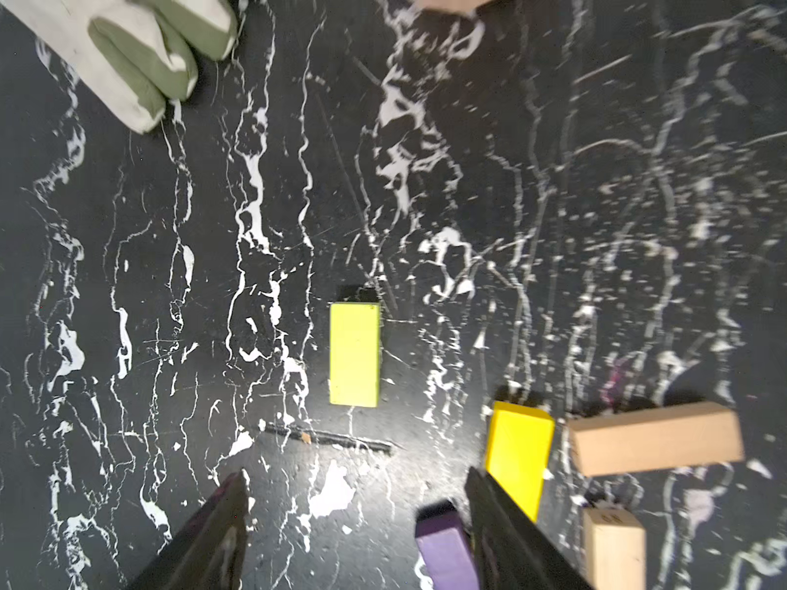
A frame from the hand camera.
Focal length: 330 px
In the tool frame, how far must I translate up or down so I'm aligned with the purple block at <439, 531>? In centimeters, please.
12.3 cm down.
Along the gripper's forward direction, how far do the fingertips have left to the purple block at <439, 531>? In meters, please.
0.060 m.
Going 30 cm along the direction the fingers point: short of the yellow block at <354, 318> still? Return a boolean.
False
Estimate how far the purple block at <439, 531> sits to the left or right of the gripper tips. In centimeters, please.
4.7 cm right.
